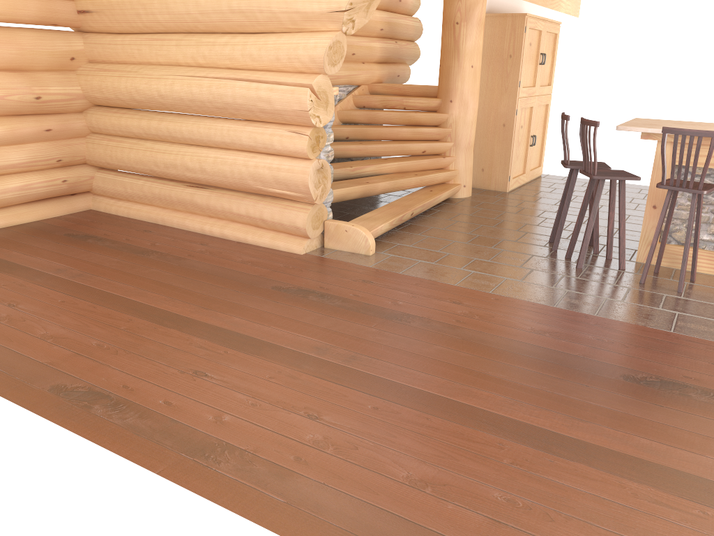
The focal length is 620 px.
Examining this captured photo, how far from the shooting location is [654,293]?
201 inches

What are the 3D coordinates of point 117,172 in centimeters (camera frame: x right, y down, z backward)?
(-277, -111, -715)

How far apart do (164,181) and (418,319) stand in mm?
3684

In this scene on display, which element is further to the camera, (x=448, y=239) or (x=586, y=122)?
(x=448, y=239)

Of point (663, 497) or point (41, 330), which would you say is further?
point (41, 330)

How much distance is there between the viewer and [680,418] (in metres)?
3.28

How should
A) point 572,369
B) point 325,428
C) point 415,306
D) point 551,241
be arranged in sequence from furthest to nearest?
1. point 551,241
2. point 415,306
3. point 572,369
4. point 325,428

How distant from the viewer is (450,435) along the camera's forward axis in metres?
3.07

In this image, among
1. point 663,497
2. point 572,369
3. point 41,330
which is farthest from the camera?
point 41,330

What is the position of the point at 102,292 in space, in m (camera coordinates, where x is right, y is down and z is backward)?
(-1.96, 0.19, -4.76)

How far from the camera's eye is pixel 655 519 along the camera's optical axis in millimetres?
2539

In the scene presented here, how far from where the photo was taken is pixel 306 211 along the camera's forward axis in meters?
5.77

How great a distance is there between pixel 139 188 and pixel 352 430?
15.7ft

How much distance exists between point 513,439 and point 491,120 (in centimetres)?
657

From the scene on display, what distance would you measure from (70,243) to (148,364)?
2.87 meters

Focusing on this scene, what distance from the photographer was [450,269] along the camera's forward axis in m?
5.55

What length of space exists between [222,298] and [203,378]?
1.26 metres

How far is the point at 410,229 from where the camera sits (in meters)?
6.83

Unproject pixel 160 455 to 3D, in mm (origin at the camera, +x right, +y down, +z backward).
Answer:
(-908, 863, -2852)

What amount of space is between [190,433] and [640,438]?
2.23m

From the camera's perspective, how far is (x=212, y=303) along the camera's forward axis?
4.63m

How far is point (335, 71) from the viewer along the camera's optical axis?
551cm

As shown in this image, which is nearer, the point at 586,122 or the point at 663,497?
the point at 663,497
